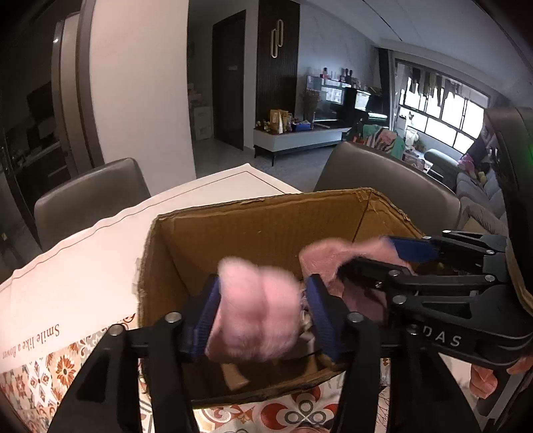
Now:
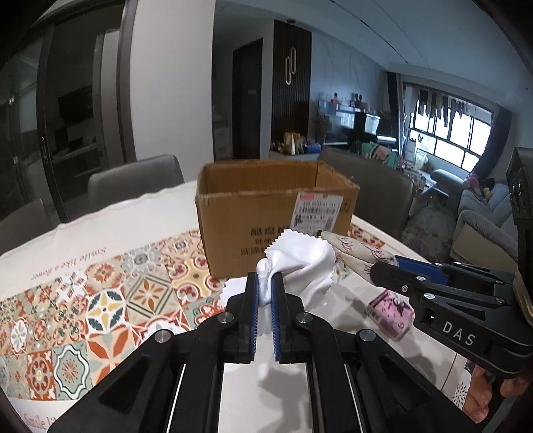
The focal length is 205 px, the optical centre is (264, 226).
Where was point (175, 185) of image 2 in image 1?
[136, 201]
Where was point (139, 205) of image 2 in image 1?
[93, 239]
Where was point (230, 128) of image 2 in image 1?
[210, 107]
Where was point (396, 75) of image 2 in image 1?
[388, 52]
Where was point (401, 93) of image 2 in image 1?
[393, 70]
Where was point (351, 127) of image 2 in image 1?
[340, 103]
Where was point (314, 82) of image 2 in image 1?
[302, 55]
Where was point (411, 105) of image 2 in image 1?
[403, 82]
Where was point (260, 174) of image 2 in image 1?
[271, 223]
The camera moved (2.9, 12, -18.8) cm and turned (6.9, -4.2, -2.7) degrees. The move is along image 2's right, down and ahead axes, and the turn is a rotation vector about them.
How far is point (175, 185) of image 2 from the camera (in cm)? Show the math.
Same point in image 1: (136, 201)
Lens distortion: too large to triangulate
Estimated depth ≈ 65.9 cm
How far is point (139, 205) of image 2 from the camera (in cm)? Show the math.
Same point in image 1: (93, 239)
Lens distortion: too large to triangulate
Estimated depth ≈ 53.5 cm
